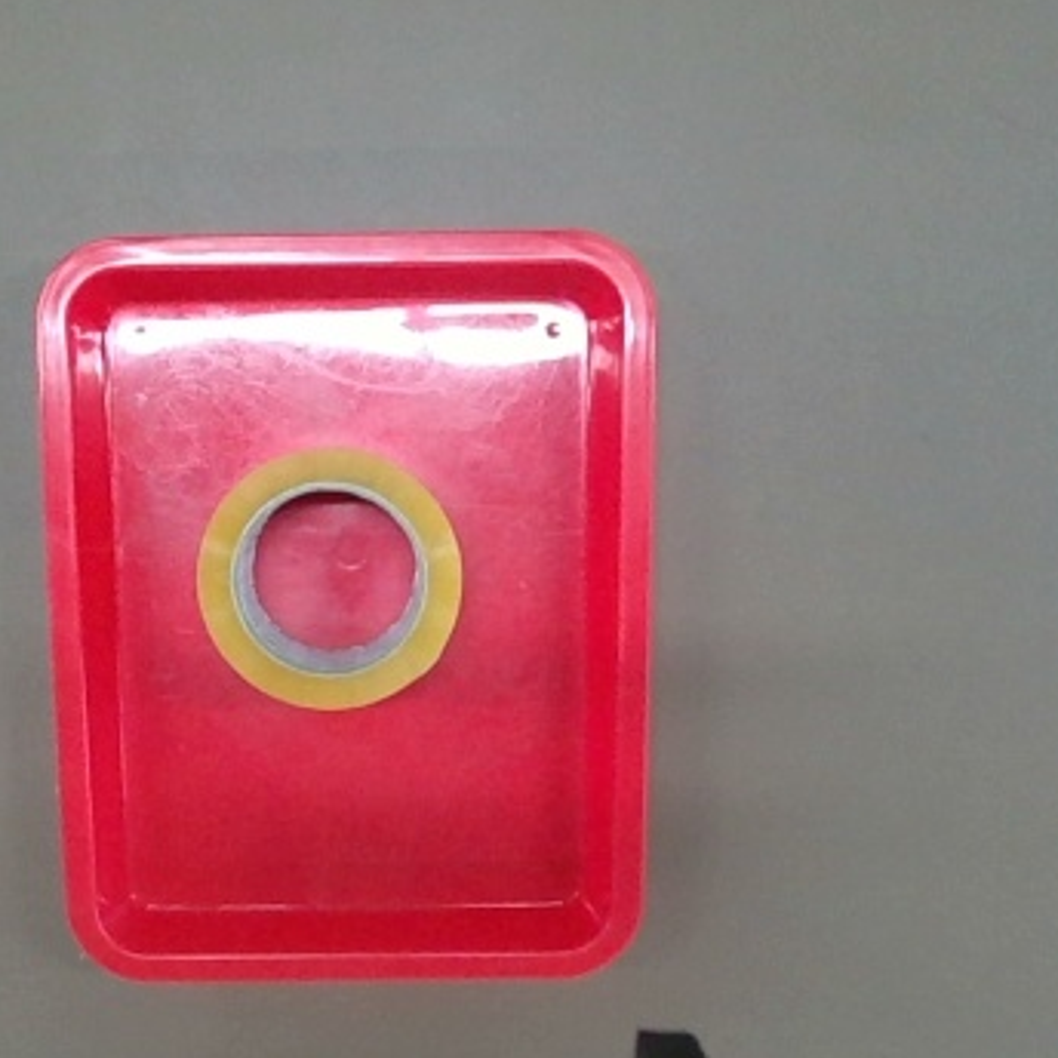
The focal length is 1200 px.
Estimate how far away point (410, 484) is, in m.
0.500
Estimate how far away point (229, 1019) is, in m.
0.584
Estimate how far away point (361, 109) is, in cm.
52.1
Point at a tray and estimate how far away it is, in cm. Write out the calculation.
Pixel: (333, 835)
Opposite edges: (346, 237), (355, 975)
Size in the image = sqrt((355 - 346)^2 + (975 - 237)^2) = 738 px
Actual size ≈ 32.9 cm
Distance = focal length * actual size / size in the image = 1200 * 32.9 / 738 = 53.5 cm
